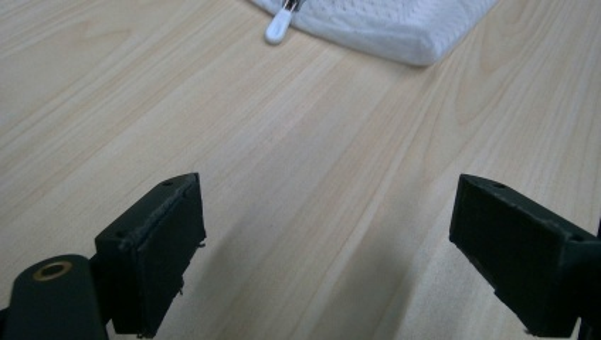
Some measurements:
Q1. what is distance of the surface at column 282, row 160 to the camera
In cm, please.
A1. 13 cm

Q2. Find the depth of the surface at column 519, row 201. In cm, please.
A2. 7 cm

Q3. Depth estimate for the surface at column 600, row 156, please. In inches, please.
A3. 6 in

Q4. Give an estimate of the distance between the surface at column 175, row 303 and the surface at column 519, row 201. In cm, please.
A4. 11 cm

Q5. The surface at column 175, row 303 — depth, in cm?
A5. 10 cm

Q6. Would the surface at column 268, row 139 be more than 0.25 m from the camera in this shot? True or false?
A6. false

